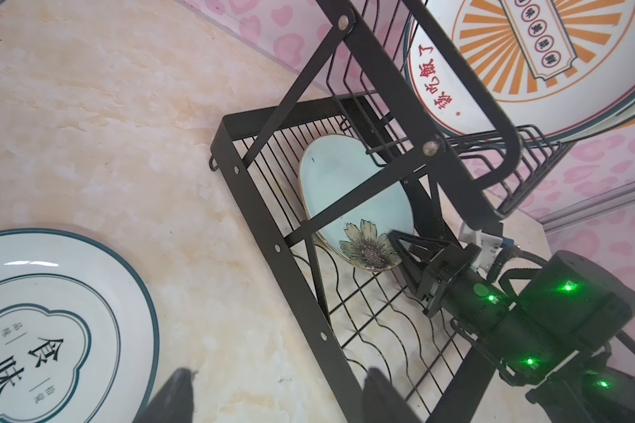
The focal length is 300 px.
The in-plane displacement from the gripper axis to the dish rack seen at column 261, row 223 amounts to 1.2 cm to the left and 7.3 cm down.
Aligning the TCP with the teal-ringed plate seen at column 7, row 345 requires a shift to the left.
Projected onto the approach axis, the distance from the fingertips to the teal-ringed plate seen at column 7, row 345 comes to 11.2 cm.
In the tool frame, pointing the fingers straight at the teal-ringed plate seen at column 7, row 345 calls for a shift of 21.0 cm to the left and 10.8 cm down.
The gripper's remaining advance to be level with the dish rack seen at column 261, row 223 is 23.4 cm.
